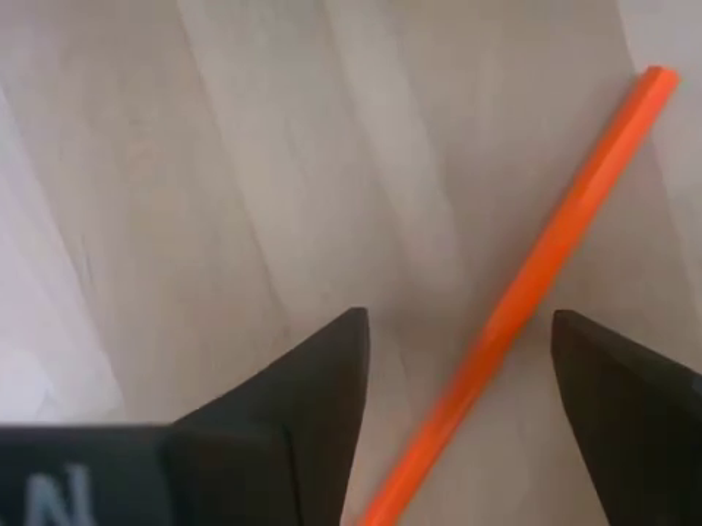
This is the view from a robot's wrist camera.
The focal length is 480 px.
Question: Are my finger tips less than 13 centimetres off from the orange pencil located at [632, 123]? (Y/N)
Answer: Y

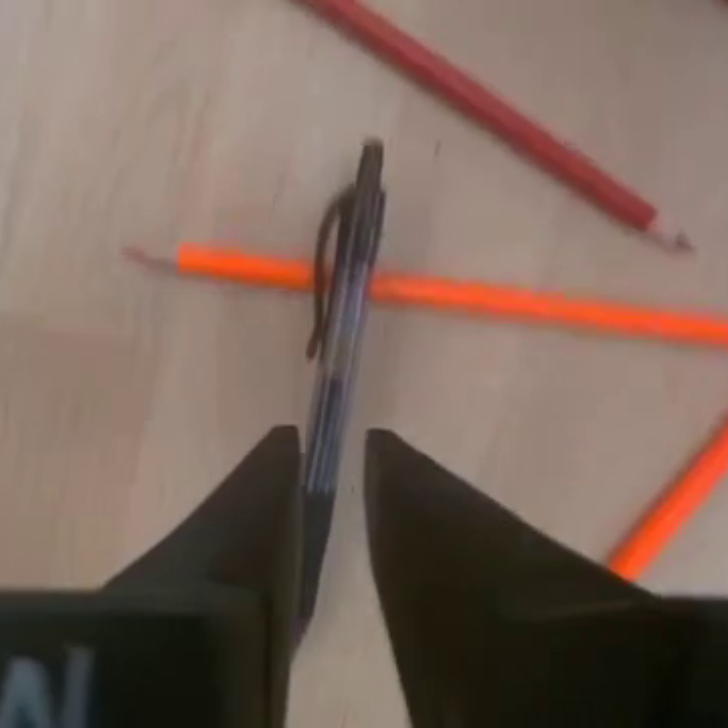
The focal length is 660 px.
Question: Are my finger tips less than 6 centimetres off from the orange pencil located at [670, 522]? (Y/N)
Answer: N

